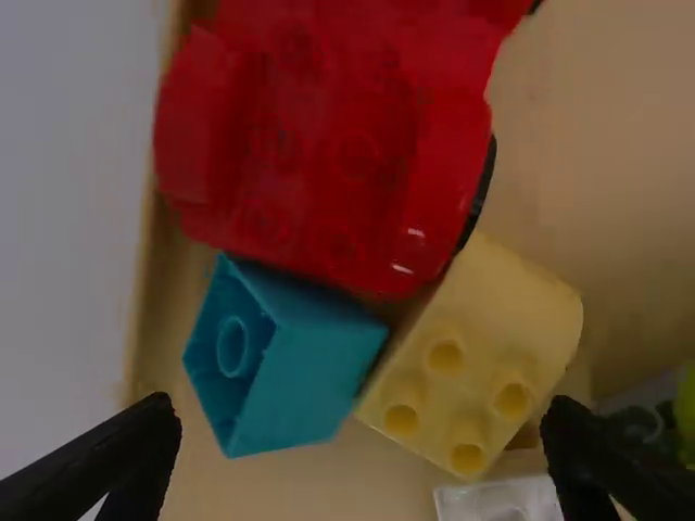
How far does the point at column 153, row 408 lie from the point of view of this shot?
About 8.4 cm.
Which is further off, the point at column 49, row 384 or the point at column 578, row 166?
The point at column 49, row 384.
how far away is the pale yellow block at column 479, row 359 from the teal block at column 288, row 359
About 4.0 cm.
What's the camera depth reading for the teal block at column 288, row 359?
About 8.4 cm.
